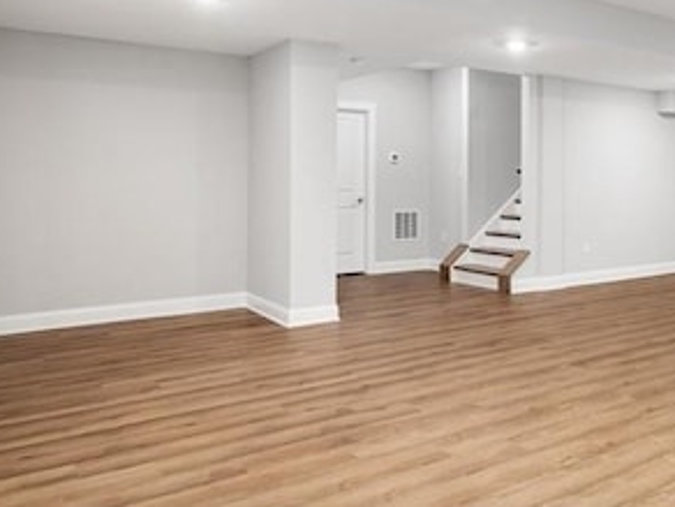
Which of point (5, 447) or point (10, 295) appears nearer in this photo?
point (5, 447)

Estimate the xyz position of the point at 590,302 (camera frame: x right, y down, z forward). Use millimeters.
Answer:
(2532, 489, 6499)

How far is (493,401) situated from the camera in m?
3.72

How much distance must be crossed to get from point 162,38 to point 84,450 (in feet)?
11.3

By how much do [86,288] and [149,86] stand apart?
1737mm

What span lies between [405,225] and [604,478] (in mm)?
6490

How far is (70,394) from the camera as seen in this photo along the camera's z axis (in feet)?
14.0

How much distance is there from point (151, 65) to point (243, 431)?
12.3 ft

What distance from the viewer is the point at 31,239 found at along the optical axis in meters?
5.86

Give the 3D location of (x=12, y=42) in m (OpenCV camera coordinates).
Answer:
(-2.44, -1.66, 5.67)

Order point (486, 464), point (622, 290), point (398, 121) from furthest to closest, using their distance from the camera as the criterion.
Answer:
point (398, 121) > point (622, 290) > point (486, 464)

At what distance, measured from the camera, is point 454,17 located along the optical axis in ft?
14.8

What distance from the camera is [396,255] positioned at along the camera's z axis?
29.7ft

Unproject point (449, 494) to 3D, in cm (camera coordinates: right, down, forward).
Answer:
(45, 91, 269)

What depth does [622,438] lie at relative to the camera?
121 inches

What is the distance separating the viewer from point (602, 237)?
7.66 meters

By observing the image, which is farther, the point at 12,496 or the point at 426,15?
the point at 426,15

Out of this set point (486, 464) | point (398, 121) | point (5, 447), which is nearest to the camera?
point (486, 464)

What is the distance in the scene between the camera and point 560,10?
16.0 ft

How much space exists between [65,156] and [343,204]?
3526mm

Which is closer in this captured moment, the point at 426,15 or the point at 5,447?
the point at 5,447

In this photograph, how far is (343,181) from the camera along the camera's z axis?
863 cm

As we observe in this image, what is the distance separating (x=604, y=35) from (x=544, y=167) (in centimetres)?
221
